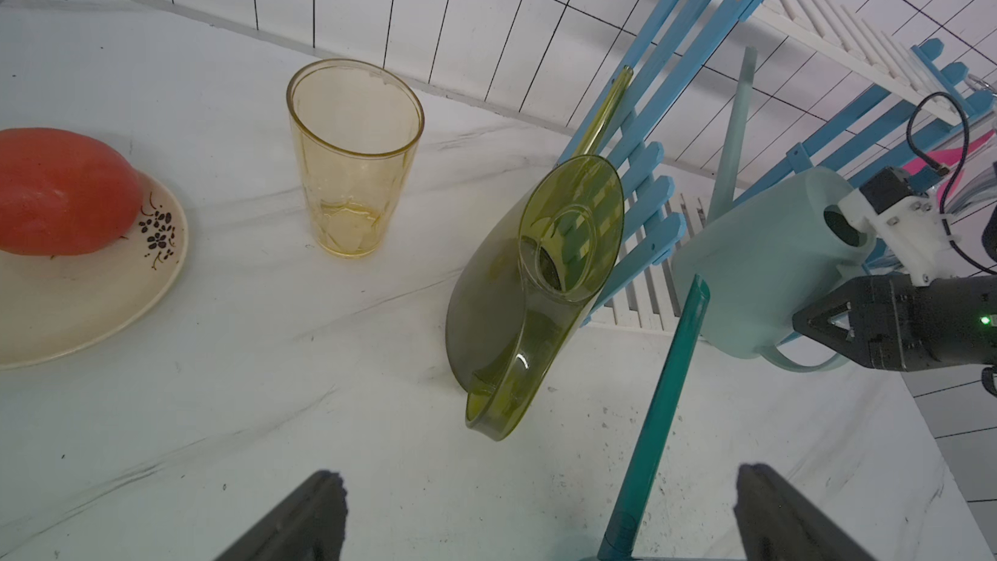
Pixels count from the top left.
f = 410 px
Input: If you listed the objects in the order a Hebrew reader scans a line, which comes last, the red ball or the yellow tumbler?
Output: the red ball
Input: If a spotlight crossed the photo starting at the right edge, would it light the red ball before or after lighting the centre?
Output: after
